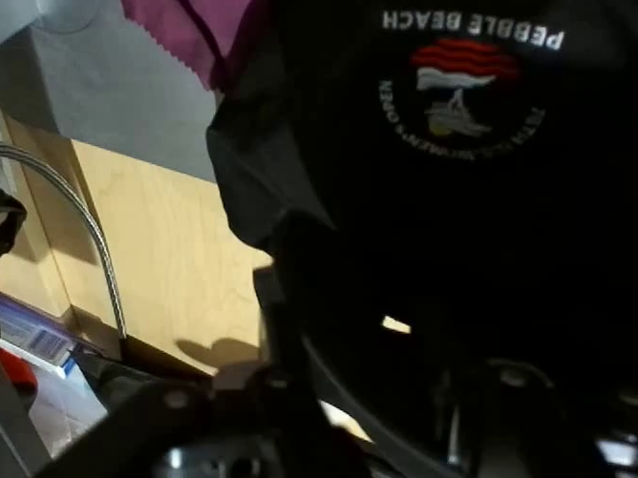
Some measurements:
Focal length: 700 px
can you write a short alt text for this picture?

a dark piece of fabric with a printed logo hangs in front of a gripper, with a pale wooden surface and a braided hose behind it.

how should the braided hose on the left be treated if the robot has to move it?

bend it gently, don't kink or yank it

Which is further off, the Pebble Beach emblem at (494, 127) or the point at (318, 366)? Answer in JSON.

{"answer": "Pebble Beach emblem at (494, 127)"}

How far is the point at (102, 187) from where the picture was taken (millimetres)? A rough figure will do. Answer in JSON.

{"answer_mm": 458}

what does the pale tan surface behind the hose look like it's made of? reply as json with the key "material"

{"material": "wood"}

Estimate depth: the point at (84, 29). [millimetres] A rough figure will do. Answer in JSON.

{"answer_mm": 364}

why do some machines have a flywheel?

a flywheel stores rotational energy, which helps keep the machine's speed steady.

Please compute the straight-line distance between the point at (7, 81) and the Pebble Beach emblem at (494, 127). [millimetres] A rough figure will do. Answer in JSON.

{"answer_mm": 306}

